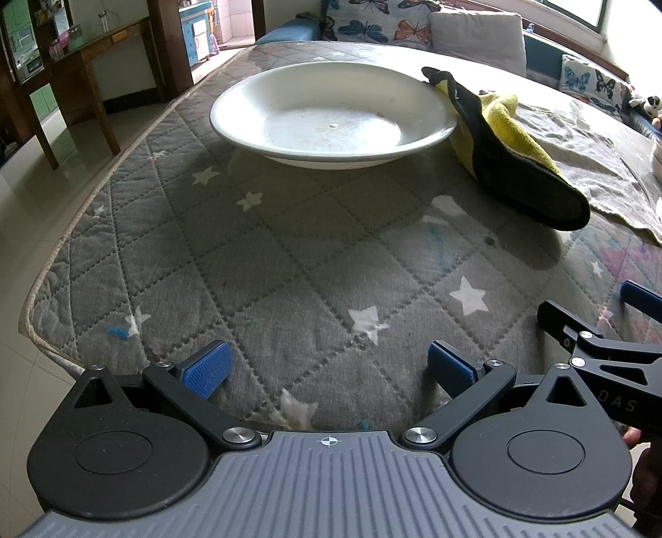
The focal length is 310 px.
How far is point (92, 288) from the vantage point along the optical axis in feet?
0.58

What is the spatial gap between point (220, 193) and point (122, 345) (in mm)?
137

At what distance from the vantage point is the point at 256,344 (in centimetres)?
15.9

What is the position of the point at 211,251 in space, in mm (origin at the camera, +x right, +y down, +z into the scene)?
(-79, -14, 197)

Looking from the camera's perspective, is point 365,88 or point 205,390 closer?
point 205,390

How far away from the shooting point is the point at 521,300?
0.17 m

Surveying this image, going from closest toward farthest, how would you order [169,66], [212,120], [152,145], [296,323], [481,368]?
[481,368] → [296,323] → [212,120] → [152,145] → [169,66]

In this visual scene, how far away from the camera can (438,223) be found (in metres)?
0.21

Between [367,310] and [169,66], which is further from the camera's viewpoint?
[169,66]

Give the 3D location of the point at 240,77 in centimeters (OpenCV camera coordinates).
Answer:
(-13.9, -30.1, 39.8)

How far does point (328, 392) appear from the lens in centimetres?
14.5

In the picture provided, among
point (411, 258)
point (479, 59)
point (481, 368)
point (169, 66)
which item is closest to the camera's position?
point (481, 368)

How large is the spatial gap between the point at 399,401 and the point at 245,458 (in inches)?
4.17

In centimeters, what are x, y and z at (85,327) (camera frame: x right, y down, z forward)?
(-16.7, 3.8, 16.0)

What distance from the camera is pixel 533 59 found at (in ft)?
4.09

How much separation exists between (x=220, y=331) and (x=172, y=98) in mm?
2491

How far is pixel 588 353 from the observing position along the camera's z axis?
0.294 feet

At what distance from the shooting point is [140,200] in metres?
0.23

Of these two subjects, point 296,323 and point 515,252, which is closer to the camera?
point 296,323

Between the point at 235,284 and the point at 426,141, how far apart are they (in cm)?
16.3

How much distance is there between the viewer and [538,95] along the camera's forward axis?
430 mm

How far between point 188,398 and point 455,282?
0.533ft

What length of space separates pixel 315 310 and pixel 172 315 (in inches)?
3.42
